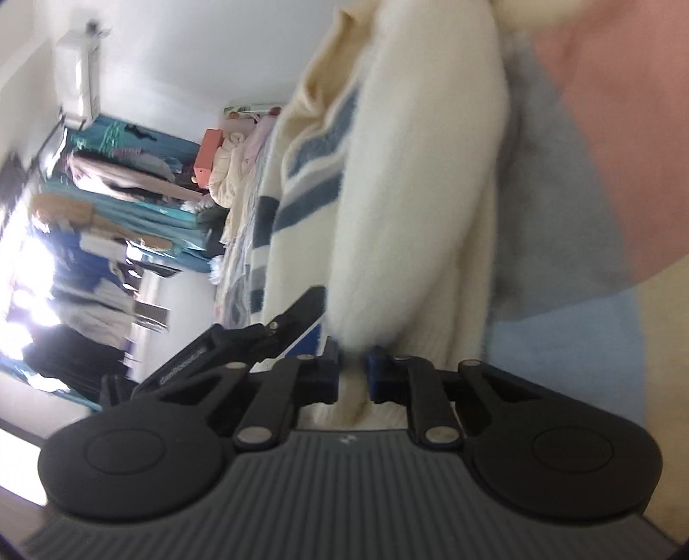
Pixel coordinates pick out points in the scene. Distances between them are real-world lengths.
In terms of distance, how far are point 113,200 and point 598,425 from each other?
201.1 centimetres

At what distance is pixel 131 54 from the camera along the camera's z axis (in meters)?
1.32

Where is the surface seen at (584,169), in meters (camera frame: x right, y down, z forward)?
(0.111, -0.045, 0.116)

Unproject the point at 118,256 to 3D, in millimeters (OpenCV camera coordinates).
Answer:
(-1108, -38, 1229)

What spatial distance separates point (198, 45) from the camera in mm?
1379

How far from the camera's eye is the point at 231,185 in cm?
183.0

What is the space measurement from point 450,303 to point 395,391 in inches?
1.91

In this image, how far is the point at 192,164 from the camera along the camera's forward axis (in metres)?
2.04

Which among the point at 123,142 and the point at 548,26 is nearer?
the point at 548,26

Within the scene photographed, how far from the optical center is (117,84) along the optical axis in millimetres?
1529

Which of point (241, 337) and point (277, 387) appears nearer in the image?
point (277, 387)

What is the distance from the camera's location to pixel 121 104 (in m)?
1.71

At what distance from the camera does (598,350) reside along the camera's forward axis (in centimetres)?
9.6

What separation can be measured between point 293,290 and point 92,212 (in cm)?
169.6

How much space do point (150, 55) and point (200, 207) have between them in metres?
1.12

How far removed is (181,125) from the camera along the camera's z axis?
2001mm

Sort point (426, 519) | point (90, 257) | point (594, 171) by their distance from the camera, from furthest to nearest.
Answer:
point (90, 257) > point (594, 171) > point (426, 519)

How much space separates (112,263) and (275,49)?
4.674 feet

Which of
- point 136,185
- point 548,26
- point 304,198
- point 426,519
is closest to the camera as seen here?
point 426,519

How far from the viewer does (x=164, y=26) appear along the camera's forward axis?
3.934 ft

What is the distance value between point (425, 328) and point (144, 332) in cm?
253.3

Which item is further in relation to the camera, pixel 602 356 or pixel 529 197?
pixel 529 197

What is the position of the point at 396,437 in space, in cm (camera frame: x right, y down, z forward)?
(0.9, 3.4, 5.6)
